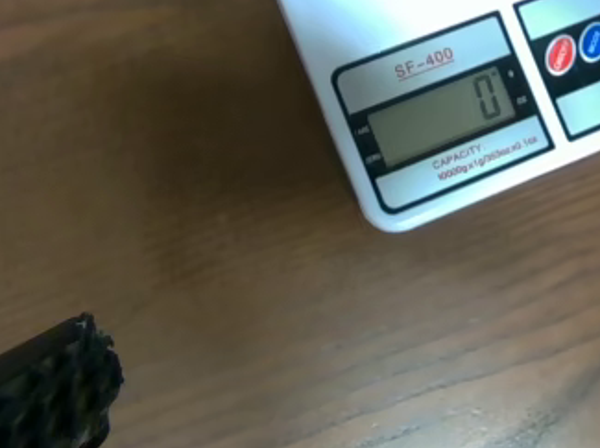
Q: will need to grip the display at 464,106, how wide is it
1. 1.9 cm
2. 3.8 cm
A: 1. 1.9 cm
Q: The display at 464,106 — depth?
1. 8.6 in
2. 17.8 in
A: 1. 8.6 in
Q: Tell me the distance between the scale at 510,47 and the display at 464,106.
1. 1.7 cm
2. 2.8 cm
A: 2. 2.8 cm
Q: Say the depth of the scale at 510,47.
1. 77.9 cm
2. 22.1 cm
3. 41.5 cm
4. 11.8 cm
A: 2. 22.1 cm
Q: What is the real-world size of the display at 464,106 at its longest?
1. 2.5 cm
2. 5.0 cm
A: 2. 5.0 cm
